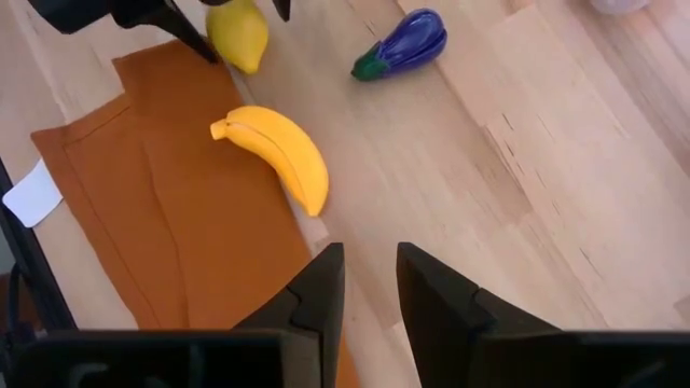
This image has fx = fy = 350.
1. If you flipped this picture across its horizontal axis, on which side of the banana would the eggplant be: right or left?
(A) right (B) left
(A) right
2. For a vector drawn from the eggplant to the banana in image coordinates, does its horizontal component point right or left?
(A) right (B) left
(B) left
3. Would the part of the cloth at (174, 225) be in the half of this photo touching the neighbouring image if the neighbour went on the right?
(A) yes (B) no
(B) no
